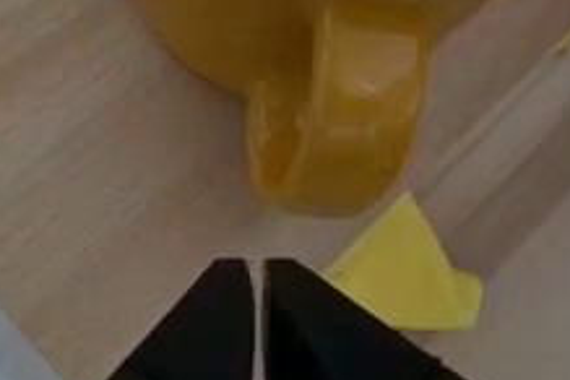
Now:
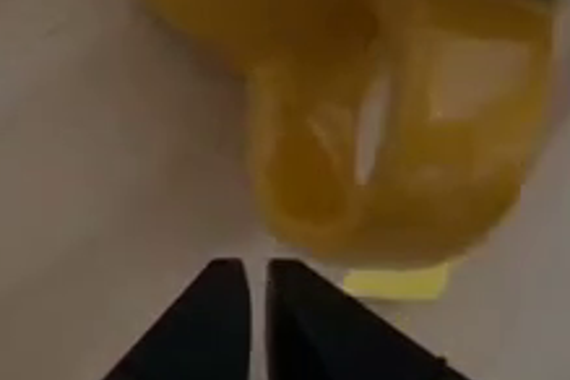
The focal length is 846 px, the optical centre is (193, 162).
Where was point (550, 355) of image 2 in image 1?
out of view
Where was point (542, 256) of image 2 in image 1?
out of view
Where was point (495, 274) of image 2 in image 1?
[530, 311]
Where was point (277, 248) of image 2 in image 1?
[285, 236]
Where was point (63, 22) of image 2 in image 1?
[112, 68]
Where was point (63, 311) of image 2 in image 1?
[116, 283]
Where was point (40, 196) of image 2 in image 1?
[96, 196]
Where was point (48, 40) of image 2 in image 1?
[101, 82]
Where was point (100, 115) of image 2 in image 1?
[141, 136]
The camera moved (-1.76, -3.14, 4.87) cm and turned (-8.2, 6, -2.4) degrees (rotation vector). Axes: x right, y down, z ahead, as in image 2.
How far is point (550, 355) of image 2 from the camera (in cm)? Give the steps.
In image 1: out of view, so can't triangulate
Estimated depth ≈ 37.0 cm
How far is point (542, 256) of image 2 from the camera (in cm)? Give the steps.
In image 1: out of view, so can't triangulate
Estimated depth ≈ 37.6 cm
